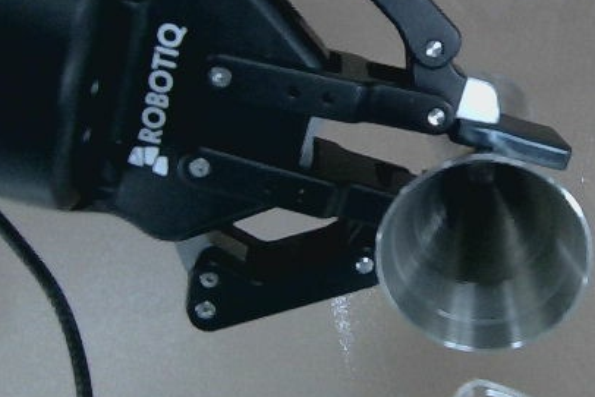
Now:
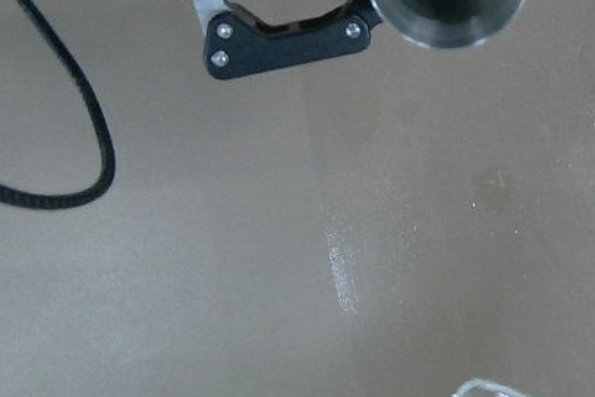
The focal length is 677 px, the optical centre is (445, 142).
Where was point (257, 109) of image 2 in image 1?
hidden
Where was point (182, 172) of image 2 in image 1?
hidden
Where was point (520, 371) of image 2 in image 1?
out of view
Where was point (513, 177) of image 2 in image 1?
hidden
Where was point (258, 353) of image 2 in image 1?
out of view
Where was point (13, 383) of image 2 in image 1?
out of view
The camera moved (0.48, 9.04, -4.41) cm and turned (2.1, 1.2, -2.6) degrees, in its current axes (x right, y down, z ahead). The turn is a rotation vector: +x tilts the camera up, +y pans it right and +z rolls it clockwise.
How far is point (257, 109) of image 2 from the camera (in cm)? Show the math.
Same point in image 1: hidden, so can't triangulate
Estimated depth ≈ 45.8 cm
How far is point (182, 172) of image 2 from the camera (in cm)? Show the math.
Same point in image 1: hidden, so can't triangulate
Estimated depth ≈ 46.3 cm
